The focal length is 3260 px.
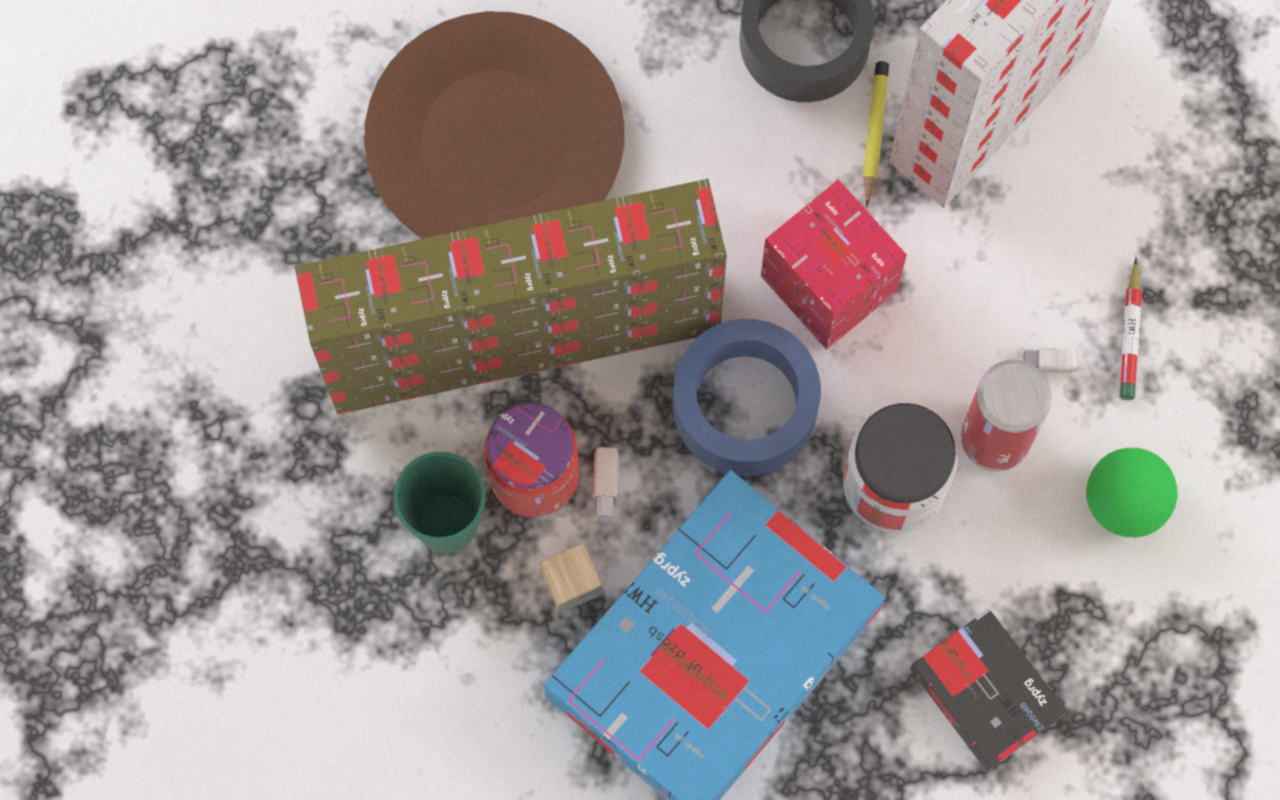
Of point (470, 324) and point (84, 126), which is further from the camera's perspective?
point (84, 126)

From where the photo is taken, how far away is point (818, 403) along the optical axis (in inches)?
94.44

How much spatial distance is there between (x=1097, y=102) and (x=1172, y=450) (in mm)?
279

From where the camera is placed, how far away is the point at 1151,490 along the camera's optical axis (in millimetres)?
2365

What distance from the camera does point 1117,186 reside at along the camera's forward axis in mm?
2489

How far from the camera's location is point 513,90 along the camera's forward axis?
2505 millimetres

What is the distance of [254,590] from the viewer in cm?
241.4

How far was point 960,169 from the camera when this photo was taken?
7.914ft

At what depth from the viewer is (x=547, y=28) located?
98.49 inches

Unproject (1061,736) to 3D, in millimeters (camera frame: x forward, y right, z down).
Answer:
(2387, 309, 246)

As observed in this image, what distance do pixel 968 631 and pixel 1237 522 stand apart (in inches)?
8.80

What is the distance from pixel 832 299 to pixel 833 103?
8.26 inches

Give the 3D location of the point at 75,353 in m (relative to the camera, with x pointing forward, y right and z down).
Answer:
(2.459, -0.426, -0.035)

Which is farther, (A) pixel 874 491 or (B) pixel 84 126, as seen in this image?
(B) pixel 84 126

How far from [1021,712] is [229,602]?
0.587 meters

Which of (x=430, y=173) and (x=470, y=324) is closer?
(x=470, y=324)

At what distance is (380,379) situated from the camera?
2.377 meters

